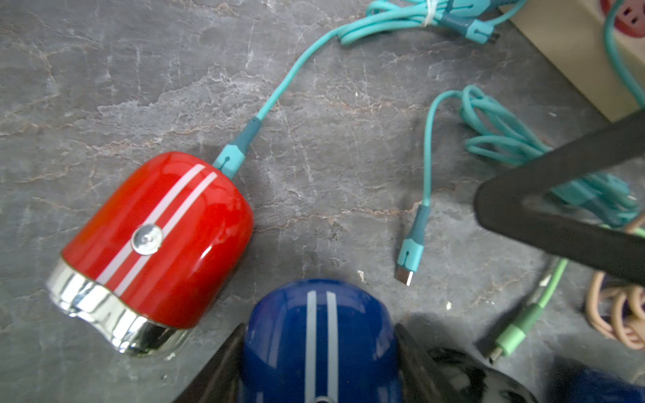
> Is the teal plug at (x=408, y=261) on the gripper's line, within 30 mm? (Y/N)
N.
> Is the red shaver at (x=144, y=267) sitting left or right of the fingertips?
In the photo, the red shaver at (x=144, y=267) is found to the left of the gripper.
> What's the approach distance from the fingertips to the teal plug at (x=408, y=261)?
Only counting the approach direction, the teal plug at (x=408, y=261) is forward of the fingertip plane by 2.7 cm.
